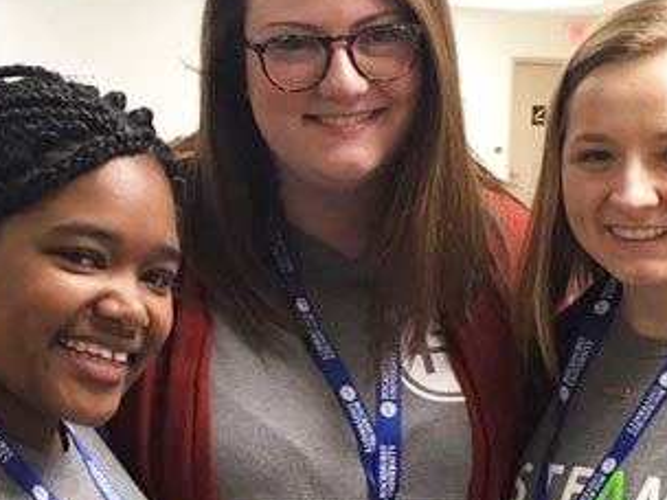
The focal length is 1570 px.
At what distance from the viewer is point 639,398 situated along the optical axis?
1412 millimetres

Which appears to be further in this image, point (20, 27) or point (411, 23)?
point (20, 27)

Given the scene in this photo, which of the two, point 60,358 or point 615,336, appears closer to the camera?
point 60,358

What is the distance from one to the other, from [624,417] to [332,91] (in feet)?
1.29

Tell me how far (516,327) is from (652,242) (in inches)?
8.0

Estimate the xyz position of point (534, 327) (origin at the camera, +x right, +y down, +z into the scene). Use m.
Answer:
(0.19, 0.08, 1.51)

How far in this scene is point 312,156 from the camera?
56.3 inches

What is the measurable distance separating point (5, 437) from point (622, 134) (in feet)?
1.99

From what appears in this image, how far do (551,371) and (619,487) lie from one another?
6.5 inches

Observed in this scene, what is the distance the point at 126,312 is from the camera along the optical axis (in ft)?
3.53

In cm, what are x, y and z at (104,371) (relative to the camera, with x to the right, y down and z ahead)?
(-16, 9, 109)

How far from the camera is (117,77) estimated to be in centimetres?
1061

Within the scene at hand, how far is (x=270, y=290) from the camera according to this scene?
1.48 meters

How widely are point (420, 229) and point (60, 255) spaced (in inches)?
19.3

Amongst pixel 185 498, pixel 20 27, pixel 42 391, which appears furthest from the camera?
pixel 20 27

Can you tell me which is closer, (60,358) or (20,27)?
(60,358)

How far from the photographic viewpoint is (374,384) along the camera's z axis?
1.46 meters

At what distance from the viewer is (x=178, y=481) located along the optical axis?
1388 millimetres

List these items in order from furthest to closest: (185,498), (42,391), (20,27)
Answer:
(20,27)
(185,498)
(42,391)

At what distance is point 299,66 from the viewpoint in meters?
1.42

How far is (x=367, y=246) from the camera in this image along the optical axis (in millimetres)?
1520

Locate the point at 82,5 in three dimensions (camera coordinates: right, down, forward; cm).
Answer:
(-168, -163, 1042)

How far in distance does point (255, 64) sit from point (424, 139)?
174 millimetres
